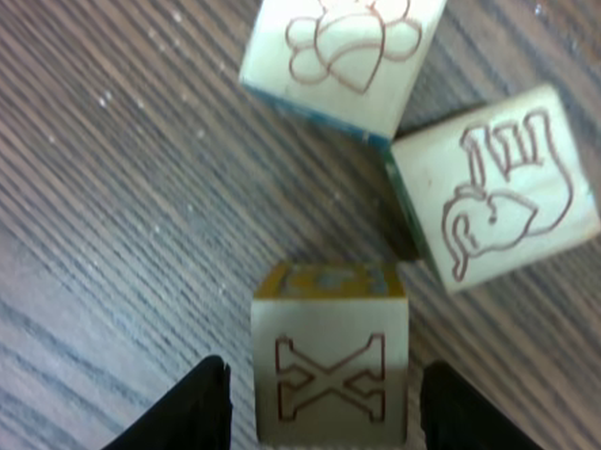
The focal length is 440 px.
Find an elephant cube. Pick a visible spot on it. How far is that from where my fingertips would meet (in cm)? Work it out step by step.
Where the fingertips would meet: at (335, 381), depth: about 9.5 cm
Elephant cube: at (495, 194), depth: about 7.8 cm
Ahead = object depth - fingertip depth = 7.8 - 9.5 = -1.7 cm
Right of the fingertips: about 2.8 cm
Down from the fingertips: about -3.9 cm
Distance = sqrt(ahead^2 + right^2 + down^2) = sqrt((-1.7)^2 + 2.8^2 + (-3.9)^2) = 5.1 cm
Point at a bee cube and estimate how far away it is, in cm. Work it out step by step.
Position in the image: (330, 321)
Edges: (254, 355), (407, 355)
Apparent size = 407 - 254 = 153 px
Real size: about 2.9 cm
Distance from the camera = focal length * real size / apparent size = 440 * 2.9 / 153 = 8.3 cm
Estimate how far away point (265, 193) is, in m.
0.109
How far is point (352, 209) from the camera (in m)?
0.109
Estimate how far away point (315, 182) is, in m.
0.108
